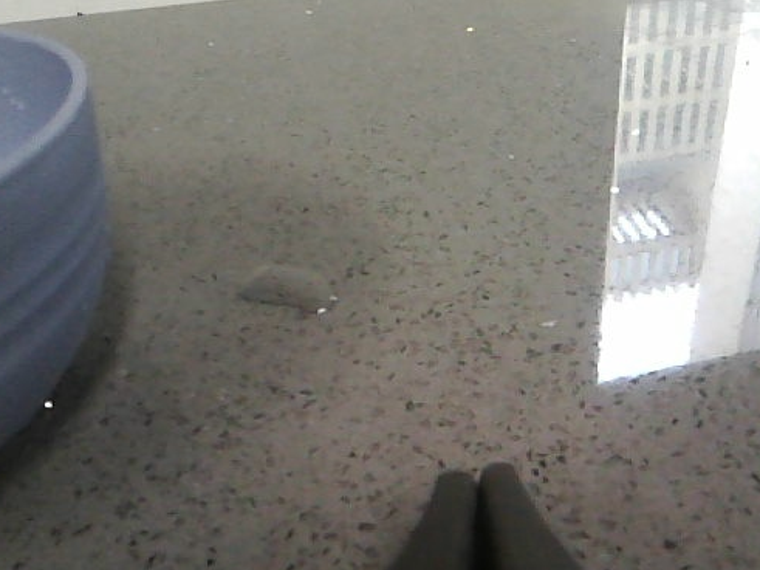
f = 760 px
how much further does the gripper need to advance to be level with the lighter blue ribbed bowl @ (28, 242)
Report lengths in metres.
0.034 metres along the approach axis.
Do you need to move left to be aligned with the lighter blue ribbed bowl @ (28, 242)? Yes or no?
Yes.
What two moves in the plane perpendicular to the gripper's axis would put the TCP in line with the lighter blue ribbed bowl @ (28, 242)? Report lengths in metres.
It's 0.081 metres left and 0.036 metres up in the gripper's frame.
